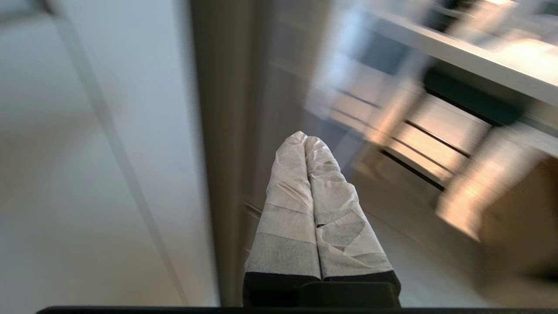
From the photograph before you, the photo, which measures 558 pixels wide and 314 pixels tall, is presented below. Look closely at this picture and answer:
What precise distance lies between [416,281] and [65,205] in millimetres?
1268

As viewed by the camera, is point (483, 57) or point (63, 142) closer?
point (63, 142)

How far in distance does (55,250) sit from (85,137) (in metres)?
0.079

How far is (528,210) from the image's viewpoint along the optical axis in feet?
3.583

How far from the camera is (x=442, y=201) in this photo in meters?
1.394

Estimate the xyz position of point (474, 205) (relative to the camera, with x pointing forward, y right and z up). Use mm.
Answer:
(1391, 977, -221)

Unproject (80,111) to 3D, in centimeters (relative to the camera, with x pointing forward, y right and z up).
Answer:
(14.3, -9.9, 2.5)

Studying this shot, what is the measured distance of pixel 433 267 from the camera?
3.846ft

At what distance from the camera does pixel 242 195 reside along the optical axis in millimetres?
336

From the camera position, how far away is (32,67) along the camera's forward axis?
4.63 inches

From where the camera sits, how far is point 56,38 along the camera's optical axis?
121 millimetres

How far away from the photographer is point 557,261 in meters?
0.898

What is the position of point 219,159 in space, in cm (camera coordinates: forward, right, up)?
(28.7, -5.9, 0.1)

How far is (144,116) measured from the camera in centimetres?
18.0

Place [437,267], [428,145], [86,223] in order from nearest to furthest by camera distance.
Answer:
[86,223]
[437,267]
[428,145]

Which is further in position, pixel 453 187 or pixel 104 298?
pixel 453 187

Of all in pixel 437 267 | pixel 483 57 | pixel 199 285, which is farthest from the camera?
pixel 437 267

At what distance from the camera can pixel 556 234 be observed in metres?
0.932

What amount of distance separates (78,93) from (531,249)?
1384 mm

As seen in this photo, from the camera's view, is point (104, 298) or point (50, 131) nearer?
point (50, 131)

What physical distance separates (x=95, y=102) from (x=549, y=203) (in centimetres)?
138.0

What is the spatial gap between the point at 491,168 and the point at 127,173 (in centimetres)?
188.4

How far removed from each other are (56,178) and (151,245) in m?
0.131
